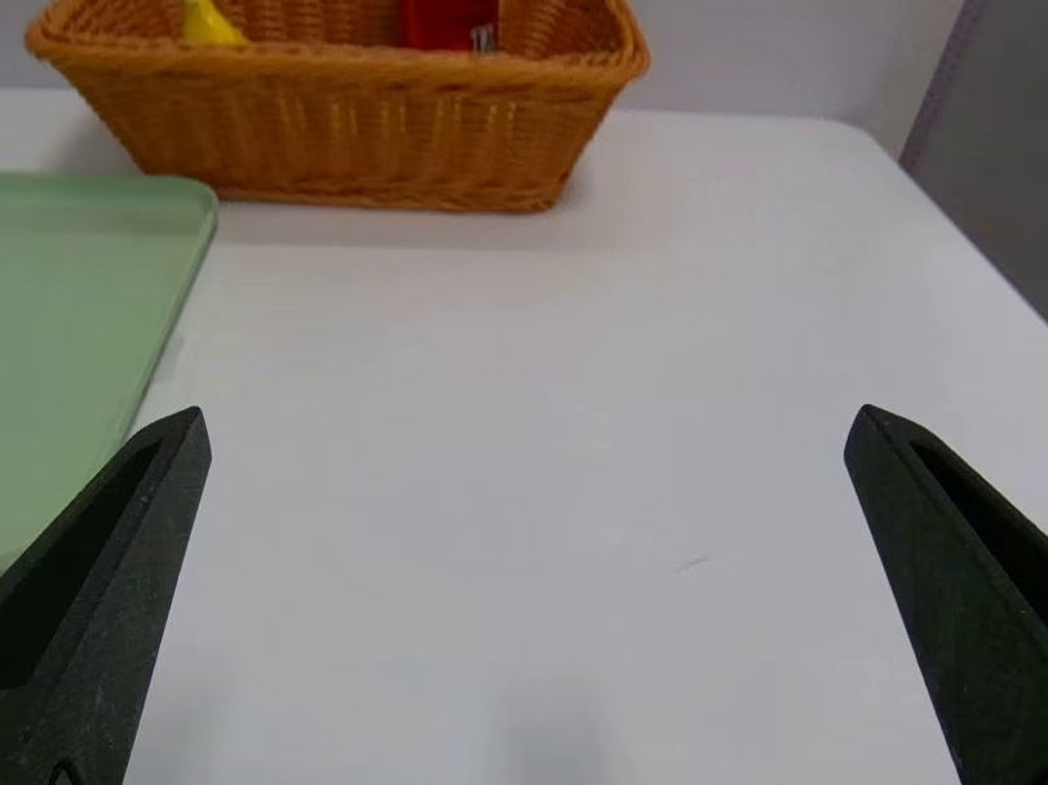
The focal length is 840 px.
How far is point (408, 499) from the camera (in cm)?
29.1
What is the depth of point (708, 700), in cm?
23.7
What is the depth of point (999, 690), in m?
0.082
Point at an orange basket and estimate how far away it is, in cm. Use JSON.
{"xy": [317, 114], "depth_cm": 39.9}
